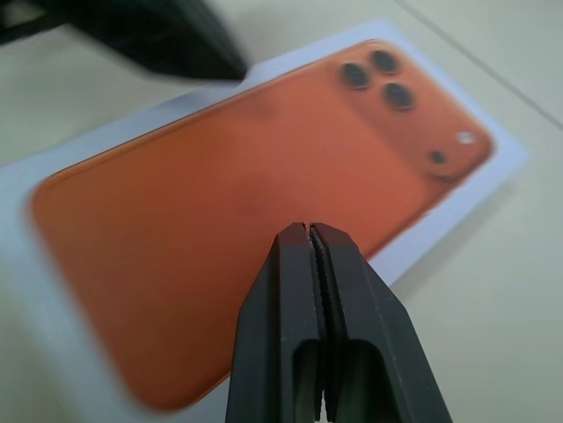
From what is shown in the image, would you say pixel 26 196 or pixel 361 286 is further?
pixel 26 196

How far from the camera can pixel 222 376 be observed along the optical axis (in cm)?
7.4

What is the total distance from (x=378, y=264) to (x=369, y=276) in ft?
0.146

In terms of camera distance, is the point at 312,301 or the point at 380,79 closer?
the point at 312,301

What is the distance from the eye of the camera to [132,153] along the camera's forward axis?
0.109m

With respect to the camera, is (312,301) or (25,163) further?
(25,163)

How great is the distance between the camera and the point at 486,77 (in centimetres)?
23.6

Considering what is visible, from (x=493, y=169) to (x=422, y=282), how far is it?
6.3cm

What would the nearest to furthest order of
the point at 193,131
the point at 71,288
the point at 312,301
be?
the point at 312,301 → the point at 71,288 → the point at 193,131

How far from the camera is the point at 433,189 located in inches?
5.51

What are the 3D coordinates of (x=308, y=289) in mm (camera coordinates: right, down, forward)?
(6, 15, 66)

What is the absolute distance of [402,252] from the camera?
11.7 cm

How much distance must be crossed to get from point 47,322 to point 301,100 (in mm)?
110

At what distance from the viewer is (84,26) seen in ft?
0.319

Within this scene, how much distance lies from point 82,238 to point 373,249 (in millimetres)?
87

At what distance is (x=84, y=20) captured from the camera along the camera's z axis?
0.096 metres

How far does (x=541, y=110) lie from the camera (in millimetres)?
229

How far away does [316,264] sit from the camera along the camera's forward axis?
75 mm

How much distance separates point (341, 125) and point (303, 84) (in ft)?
0.081

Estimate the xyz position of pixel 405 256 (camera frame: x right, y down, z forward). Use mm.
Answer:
(44, 15, 117)

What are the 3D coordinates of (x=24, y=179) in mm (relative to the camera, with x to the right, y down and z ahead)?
(-73, -9, 99)

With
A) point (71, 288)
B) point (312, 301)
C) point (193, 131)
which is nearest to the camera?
point (312, 301)

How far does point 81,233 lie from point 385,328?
80mm
